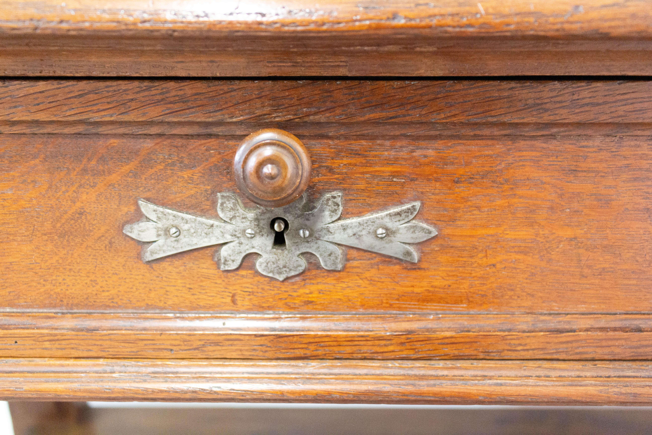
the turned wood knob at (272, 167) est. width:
3 centimetres.
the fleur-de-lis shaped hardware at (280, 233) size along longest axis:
15 centimetres.
